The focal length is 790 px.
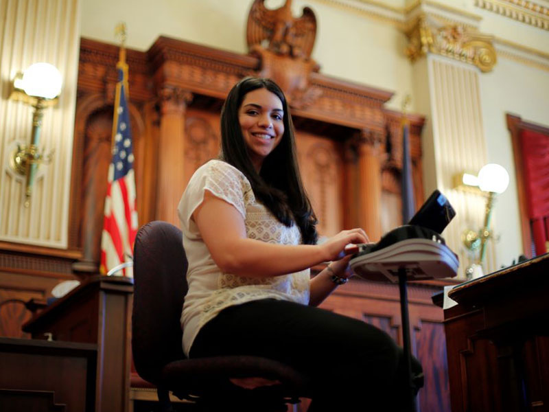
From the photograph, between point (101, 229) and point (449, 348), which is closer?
point (449, 348)

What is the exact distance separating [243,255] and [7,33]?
13.6 feet

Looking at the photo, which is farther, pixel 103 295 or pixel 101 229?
pixel 101 229

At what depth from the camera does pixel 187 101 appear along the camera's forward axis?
5.80 metres

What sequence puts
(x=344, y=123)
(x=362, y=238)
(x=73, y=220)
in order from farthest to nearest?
(x=344, y=123) > (x=73, y=220) > (x=362, y=238)

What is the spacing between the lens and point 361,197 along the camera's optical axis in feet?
21.1

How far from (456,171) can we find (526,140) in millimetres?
1019

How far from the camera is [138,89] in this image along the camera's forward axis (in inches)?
232

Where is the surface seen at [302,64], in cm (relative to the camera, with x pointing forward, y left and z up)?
(621, -22, 111)

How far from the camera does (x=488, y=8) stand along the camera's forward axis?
25.9 ft

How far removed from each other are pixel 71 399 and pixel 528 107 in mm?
6276

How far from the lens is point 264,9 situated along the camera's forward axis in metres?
6.30

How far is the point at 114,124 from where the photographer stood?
539 cm

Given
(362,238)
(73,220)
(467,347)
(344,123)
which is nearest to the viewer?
(362,238)

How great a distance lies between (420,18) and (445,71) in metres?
0.54

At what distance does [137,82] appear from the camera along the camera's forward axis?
588 centimetres

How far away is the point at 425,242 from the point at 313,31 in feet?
16.5

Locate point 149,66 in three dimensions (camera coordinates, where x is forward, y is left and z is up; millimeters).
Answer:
(5895, 930, 1038)

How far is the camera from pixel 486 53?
7559mm

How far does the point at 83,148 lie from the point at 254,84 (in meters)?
3.83

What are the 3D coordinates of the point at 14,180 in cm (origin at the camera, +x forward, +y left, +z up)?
(496, 163, 16)

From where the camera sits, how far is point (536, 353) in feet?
9.44

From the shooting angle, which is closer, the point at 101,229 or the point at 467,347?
the point at 467,347
